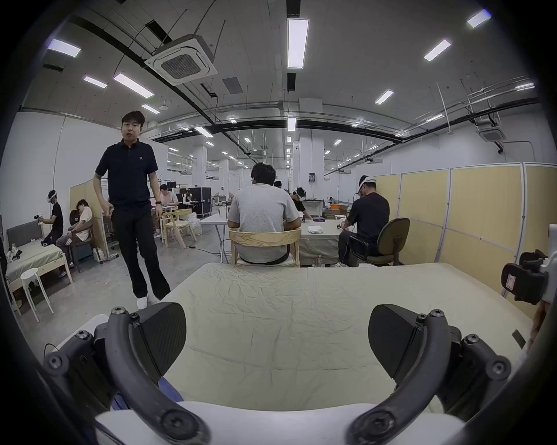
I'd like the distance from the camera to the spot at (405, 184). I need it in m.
1.966 metres.
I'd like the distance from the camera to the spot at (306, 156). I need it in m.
6.215 metres.
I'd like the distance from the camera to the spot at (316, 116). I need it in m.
5.790 metres.
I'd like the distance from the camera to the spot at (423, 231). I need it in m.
1.568 metres.
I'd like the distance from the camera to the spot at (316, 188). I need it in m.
6.351 metres.
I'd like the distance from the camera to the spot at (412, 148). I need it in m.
5.404 metres.
